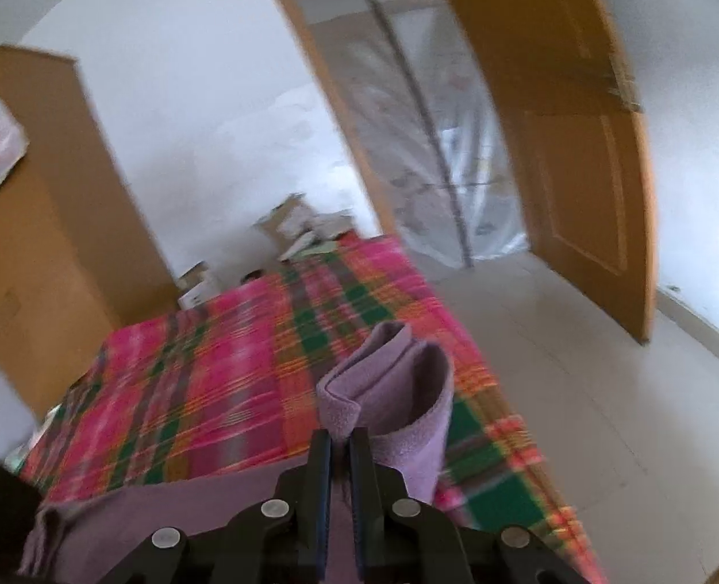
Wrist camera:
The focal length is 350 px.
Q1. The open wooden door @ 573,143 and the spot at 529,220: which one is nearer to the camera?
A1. Closer: the open wooden door @ 573,143

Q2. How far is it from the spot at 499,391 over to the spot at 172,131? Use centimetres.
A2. Roughly 159.7 centimetres.

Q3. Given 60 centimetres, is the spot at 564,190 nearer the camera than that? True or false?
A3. False.

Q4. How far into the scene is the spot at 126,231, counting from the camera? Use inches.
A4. It's roughly 48.0 inches from the lens.

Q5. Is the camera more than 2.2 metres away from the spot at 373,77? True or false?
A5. False.

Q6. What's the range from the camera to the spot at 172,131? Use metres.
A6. It's 1.281 metres away.

